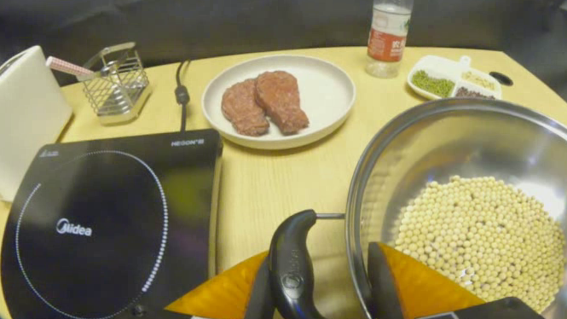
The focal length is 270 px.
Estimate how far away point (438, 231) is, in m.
0.20
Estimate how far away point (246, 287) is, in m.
0.10
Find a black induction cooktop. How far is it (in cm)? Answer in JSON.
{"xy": [106, 229], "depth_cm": 16.8}
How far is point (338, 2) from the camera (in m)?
0.49
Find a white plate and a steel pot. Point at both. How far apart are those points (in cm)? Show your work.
White plate: pixel (326, 84), depth ≈ 42.3 cm
Steel pot: pixel (489, 144), depth ≈ 24.2 cm
Gap in the image plane ≈ 19.2 cm
Depth gap = 42.3 − 24.2 = 18.1 cm
Straight-line distance = √(gap in the image plane² + depth gap²) = √(19.2² + 18.1²) = 26.4 cm
